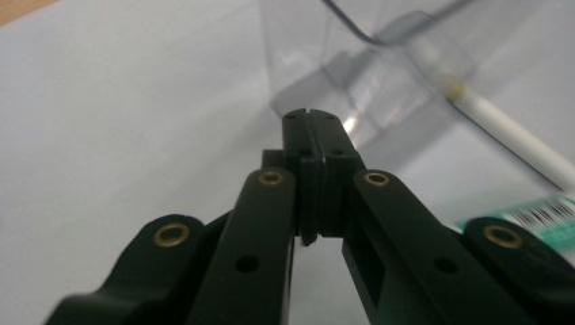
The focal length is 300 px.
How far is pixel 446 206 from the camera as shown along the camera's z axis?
158mm

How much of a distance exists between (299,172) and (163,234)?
4.2 centimetres

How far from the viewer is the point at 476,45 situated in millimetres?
192

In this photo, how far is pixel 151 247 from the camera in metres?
0.061

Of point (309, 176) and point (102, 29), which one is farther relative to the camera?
point (102, 29)

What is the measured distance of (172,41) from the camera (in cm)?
19.4

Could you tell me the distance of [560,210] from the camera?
0.435ft

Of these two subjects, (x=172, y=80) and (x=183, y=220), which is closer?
(x=183, y=220)

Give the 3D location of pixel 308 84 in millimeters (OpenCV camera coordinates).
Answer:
(13, -49, 183)

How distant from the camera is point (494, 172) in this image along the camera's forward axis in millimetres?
164

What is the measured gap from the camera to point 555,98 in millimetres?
179

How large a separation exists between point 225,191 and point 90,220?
7.3cm

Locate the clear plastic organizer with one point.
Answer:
[353, 75]

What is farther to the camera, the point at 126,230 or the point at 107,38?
the point at 107,38

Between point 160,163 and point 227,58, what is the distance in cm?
7.8

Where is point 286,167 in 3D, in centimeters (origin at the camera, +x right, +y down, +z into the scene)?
(0.0, 0.1, 9.2)

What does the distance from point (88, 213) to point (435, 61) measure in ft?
0.737

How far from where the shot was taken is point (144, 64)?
18.8cm
